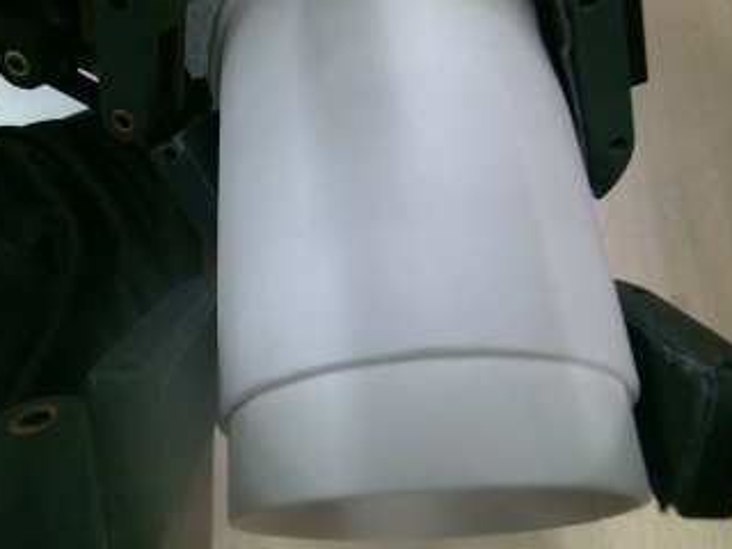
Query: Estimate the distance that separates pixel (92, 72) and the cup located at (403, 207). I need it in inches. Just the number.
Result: 3.2
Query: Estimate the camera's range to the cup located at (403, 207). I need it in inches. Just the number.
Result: 2.4
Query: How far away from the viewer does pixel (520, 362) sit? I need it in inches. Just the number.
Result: 2.2
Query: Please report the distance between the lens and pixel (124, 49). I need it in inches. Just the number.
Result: 3.5
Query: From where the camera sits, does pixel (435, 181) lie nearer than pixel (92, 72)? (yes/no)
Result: Yes
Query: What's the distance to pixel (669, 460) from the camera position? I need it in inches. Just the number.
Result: 2.6
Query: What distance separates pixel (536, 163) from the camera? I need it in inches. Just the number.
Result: 2.7
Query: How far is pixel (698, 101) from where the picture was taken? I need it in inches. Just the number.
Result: 6.4
